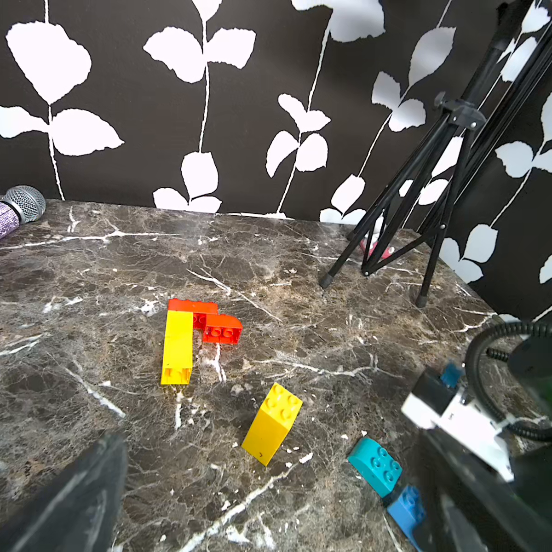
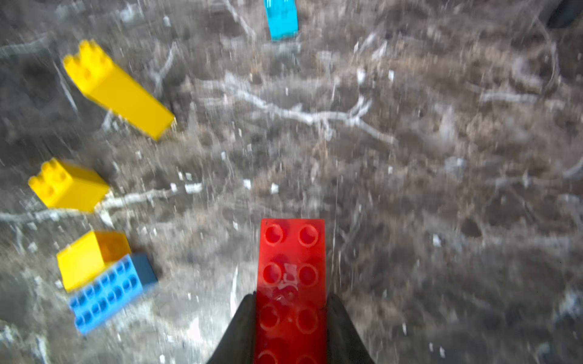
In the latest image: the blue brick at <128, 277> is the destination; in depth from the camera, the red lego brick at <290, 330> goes farther
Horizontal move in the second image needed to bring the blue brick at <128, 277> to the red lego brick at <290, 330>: right.
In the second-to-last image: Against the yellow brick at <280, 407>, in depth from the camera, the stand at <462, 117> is farther.
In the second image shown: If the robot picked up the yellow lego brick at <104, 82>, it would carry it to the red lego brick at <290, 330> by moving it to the right in the frame.
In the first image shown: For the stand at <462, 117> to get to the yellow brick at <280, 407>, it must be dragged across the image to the left.
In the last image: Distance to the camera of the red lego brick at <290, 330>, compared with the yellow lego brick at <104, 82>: closer.
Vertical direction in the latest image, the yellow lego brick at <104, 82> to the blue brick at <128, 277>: down.
